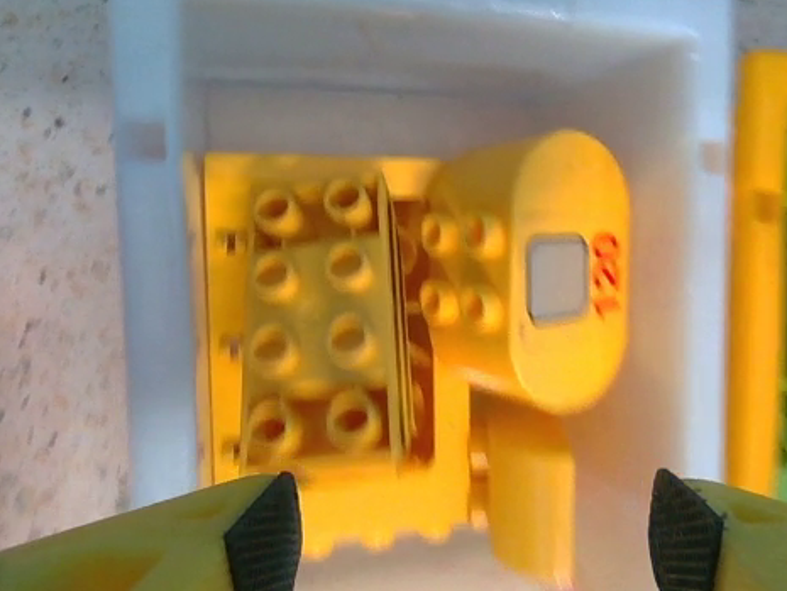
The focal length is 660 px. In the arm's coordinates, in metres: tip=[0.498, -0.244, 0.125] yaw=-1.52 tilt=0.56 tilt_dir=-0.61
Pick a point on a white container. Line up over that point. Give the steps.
White container: pixel (258, 44)
Where the gripper would land: (387, 414)
Error right in the picture ~ -0.026 m
Error up in the picture ~ 0.079 m
Picture right, in the arm's axes = (cos(yaw), sin(yaw)) = (cos(-1.52), sin(-1.52)) = (0.051, -0.999)
Picture up, in the arm's axes = (-sin(yaw), cos(yaw)) = (0.999, 0.051)
Move = error right * picture right + error up * picture up = -0.026 * (0.051, -0.999) + 0.079 * (0.999, 0.051) = (0.078, 0.030) m
Goal = tip + move = (0.498, -0.244) + (0.078, 0.030) = (0.576, -0.214) m
Distance to move = sqrt(0.078**2 + 0.030**2) = 0.084 m
Already lined up (within 0.02 m)? 0.084 >= 0.02, so no
